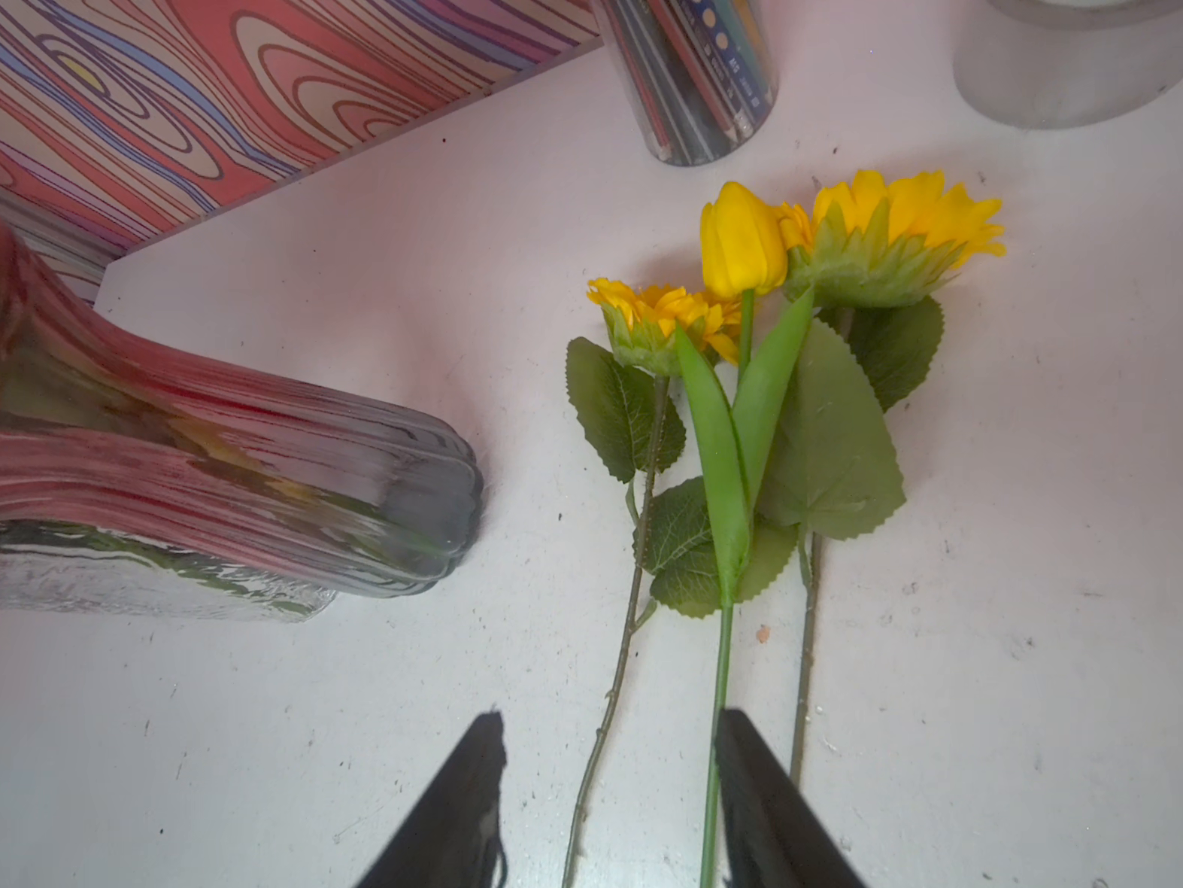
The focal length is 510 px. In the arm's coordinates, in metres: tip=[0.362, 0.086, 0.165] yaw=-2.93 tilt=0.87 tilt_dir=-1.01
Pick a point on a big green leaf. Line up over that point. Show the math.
Big green leaf: at (835, 478)
Spot straight below the gripper: (743, 682)
Gap right in the image ≈ 0.048 m
Gap up in the image ≈ 0.078 m
Image right, in the arm's axes = (cos(yaw), sin(yaw)) = (cos(-2.93), sin(-2.93)) = (-0.978, -0.210)
Image up, in the arm's axes = (-sin(yaw), cos(yaw)) = (0.210, -0.978)
Move = gap right * image right + gap up * image up = 0.048 * (-0.978, -0.210) + 0.078 * (0.210, -0.978) = (-0.031, -0.086) m
New position = tip + move = (0.362, 0.086) + (-0.031, -0.086) = (0.331, 0.000) m
Distance to move = sqrt((-0.031)^2 + (-0.086)^2) = 0.091 m
Already lined up (within 0.02 m)? 0.091 >= 0.02, so no
